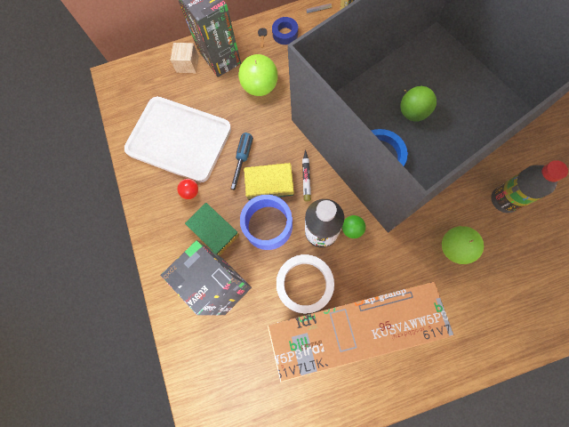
How distant is the box @ (x=212, y=33) from the point at (x=309, y=227)? Tell me briefly.
It's about 41.1 centimeters.

Please determine whether the ball @ (x=354, y=227) is closer to the camera than the tray @ (x=178, y=139).
Yes

Estimate how far from the lens the point at (x=525, y=181) is. Tell me briefly.
Its depth is about 59.0 centimeters.

Between the point at (x=464, y=44) and the tray @ (x=178, y=139), what's the distance? Tell me briefly.
Straight line: 63.8 centimeters.

